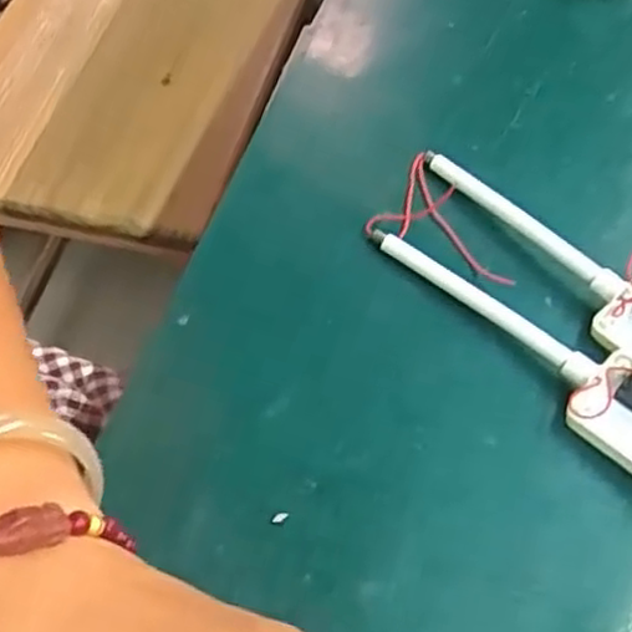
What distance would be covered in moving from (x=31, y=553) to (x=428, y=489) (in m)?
0.163

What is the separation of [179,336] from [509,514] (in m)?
0.147

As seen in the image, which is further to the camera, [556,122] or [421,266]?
[556,122]

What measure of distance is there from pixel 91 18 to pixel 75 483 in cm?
62.4

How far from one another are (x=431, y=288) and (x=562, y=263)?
2.24 inches

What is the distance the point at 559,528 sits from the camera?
310 millimetres

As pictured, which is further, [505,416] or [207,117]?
[207,117]

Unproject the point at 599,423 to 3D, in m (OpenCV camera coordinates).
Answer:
(0.107, 0.040, 0.315)

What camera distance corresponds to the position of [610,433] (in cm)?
31.5

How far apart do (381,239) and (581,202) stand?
94 millimetres

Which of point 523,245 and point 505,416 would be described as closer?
point 505,416

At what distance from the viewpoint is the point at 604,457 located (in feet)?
1.066

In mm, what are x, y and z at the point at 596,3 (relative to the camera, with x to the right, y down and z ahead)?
(152, -170, 446)

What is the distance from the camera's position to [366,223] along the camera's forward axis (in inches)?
14.50

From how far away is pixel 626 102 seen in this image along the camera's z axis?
407 millimetres

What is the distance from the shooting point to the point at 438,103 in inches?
16.00

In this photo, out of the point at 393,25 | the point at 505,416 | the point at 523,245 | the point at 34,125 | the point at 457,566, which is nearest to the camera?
the point at 457,566

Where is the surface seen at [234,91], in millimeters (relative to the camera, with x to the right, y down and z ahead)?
(-70, -192, 709)

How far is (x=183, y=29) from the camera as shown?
0.712m

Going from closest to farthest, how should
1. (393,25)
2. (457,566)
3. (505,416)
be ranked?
1. (457,566)
2. (505,416)
3. (393,25)

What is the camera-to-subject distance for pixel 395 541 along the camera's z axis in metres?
0.306

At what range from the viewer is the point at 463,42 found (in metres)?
0.427

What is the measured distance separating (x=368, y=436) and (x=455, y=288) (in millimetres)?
74
